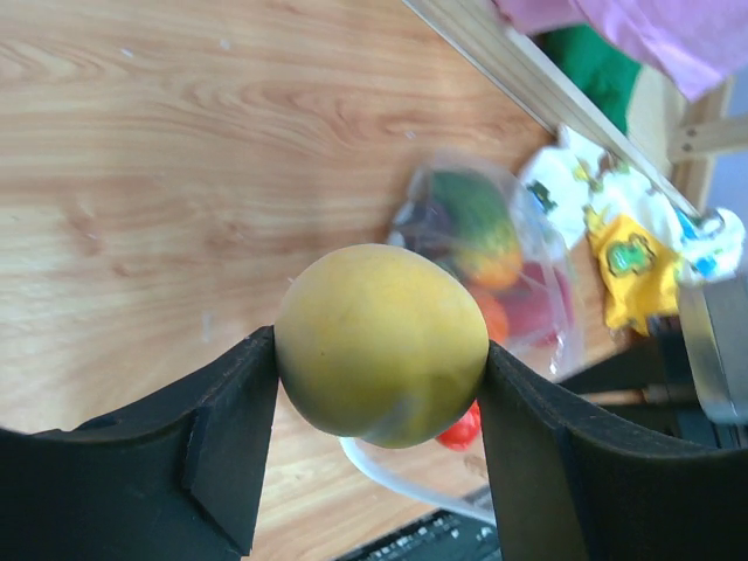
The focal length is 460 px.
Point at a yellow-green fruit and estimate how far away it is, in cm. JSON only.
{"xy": [382, 338], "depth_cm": 11.1}
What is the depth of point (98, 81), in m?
0.283
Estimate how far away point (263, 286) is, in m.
0.342
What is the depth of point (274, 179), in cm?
34.4
